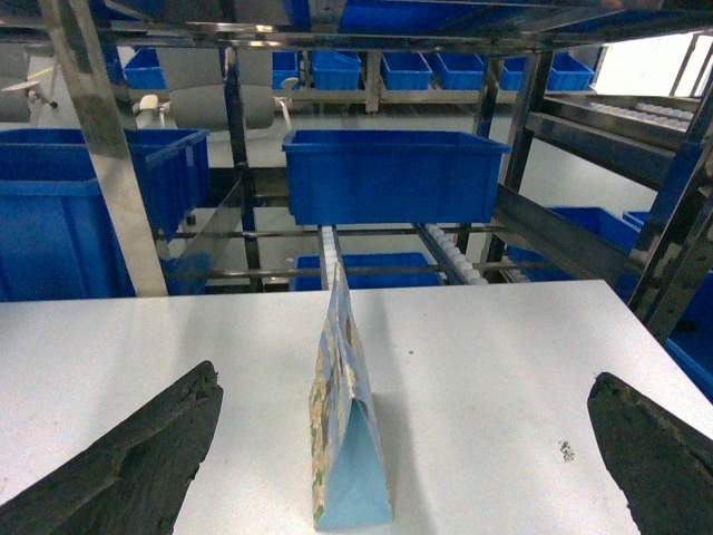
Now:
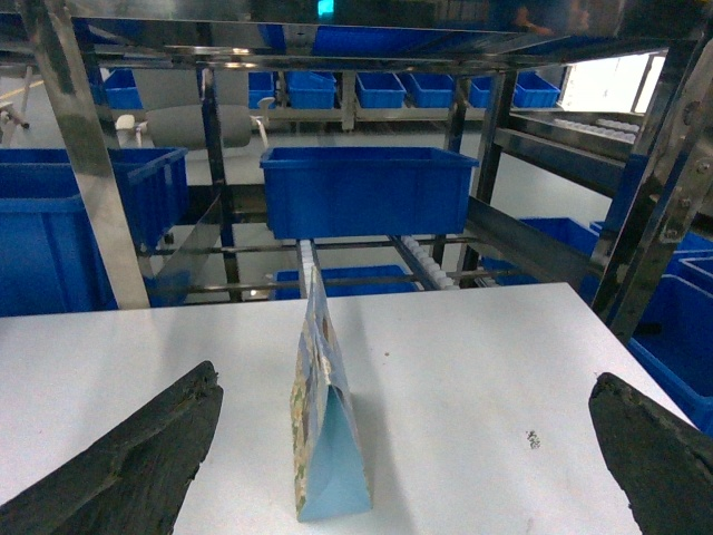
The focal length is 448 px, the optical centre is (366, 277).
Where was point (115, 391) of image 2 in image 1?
[131, 383]
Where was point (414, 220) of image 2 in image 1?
[440, 207]
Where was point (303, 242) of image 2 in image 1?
[325, 228]
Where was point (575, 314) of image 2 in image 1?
[611, 315]
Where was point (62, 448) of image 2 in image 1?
[77, 441]
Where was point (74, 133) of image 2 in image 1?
[90, 114]
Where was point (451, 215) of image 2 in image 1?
[479, 203]
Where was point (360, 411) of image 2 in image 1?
[382, 414]
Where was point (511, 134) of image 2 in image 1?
[544, 118]
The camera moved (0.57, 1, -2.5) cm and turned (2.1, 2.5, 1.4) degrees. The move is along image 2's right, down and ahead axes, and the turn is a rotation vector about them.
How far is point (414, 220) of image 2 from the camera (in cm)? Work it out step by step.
In image 1: (440, 207)
Lens distortion: small
With the camera's turn undone = (440, 207) rotated by (-2.1, -2.5, -1.4) degrees = (418, 223)
Shift in x = 418 − 414 = 4 px, too small to triangulate
Depth by eye ≈ 101.1 cm
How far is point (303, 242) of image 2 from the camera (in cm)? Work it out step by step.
In image 1: (325, 228)
Lens distortion: small
With the camera's turn undone = (325, 228) rotated by (-2.1, -2.5, -1.4) degrees = (304, 246)
Shift in y = 246 − 242 = 4 px, too small to triangulate
Depth by eye ≈ 96.9 cm
